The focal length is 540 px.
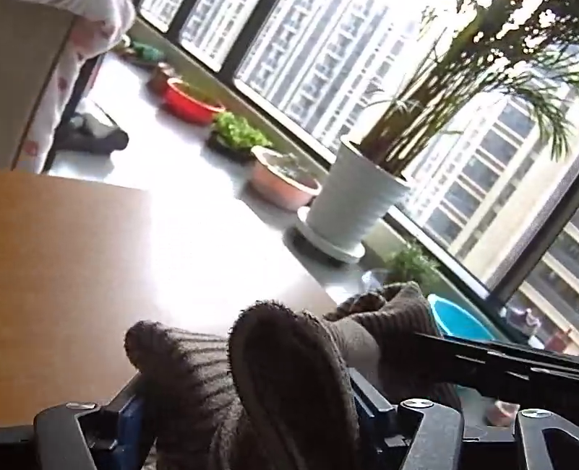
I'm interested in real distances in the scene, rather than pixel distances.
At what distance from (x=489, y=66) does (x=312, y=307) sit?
1742 mm

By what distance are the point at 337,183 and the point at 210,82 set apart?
1.37m

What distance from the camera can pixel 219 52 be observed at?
3.24 metres

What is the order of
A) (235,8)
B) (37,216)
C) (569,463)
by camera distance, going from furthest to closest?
(235,8) → (37,216) → (569,463)

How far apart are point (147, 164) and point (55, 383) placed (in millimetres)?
1831

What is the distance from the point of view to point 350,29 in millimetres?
2644

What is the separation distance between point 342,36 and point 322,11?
0.677ft

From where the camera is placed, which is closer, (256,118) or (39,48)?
(39,48)

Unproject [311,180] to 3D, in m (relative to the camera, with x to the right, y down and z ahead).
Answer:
(0.105, -0.251, 2.509)

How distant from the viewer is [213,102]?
9.551 ft

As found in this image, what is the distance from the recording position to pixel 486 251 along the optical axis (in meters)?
2.17

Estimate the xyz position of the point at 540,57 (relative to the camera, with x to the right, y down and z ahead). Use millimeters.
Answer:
(972, -681, 1847)

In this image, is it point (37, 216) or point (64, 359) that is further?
point (37, 216)

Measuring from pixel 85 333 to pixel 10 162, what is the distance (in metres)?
0.64

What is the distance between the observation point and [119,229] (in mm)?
411

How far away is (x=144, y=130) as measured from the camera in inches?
91.01

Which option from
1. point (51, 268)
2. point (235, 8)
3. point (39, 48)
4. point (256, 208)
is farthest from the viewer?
point (235, 8)

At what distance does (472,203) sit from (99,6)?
1.84 meters

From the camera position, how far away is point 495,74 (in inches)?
75.10

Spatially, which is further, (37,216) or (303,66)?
(303,66)

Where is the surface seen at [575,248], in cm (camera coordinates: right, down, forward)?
(114.9, 4.8, 196.3)

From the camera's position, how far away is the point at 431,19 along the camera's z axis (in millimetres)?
2164

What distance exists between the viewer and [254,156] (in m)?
2.45
